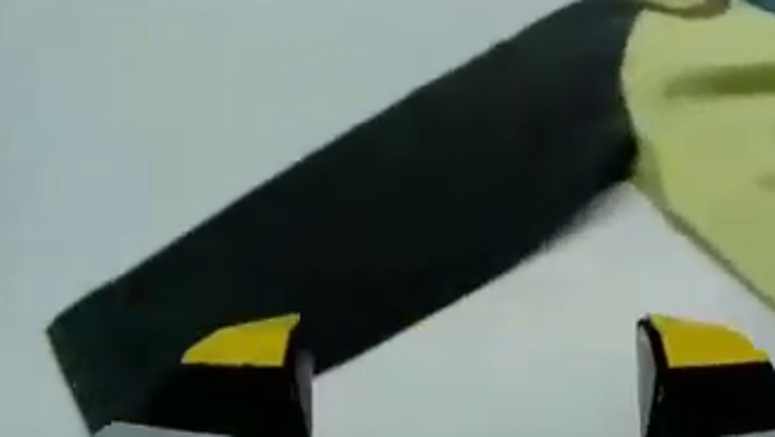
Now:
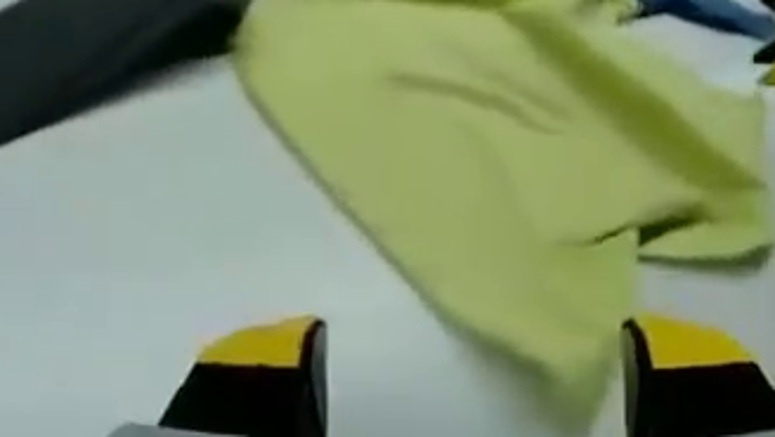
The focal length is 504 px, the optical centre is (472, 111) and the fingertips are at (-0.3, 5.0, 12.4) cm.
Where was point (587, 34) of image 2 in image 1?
out of view
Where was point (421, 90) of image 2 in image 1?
out of view
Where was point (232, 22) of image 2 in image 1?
[633, 148]
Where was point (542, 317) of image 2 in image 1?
out of view
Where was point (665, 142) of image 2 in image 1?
out of view
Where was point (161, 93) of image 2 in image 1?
[592, 231]
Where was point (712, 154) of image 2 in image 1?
out of view
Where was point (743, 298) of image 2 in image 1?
out of view
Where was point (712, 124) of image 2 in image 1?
out of view
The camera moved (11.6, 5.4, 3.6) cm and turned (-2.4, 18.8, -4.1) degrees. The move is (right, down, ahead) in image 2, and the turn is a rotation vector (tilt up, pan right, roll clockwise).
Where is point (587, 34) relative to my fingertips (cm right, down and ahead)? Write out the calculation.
Match in image 1: out of view, so can't triangulate
Estimated depth ≈ 30.0 cm
Right of the camera ≈ 7.0 cm
Down from the camera ≈ -4.7 cm
From the fingertips = (right, down, depth) - fingertips = (7.0, -4.7, 30.0) - (-0.3, 5.0, 12.4) = (7.3, -9.7, 17.6) cm
Would the fingertips close on that exact spot? no
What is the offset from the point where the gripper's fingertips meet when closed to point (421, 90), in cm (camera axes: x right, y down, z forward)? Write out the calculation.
Match in image 1: out of view, so can't triangulate
Estimated depth ≈ 24.9 cm
Right of the camera = (x - centre x) · depth / focal length = (421 - 472) · 24.9 / 504 = -2.5 cm
Down from the camera = (y - centre y) · depth / focal length = (90 - 111) · 24.9 / 504 = -1.0 cm
From the fingertips = (right, down, depth) - fingertips = (-2.5, -1.0, 24.9) - (-0.3, 5.0, 12.4) = (-2.2, -6.0, 12.5) cm
Would the fingertips close on that exact spot? no
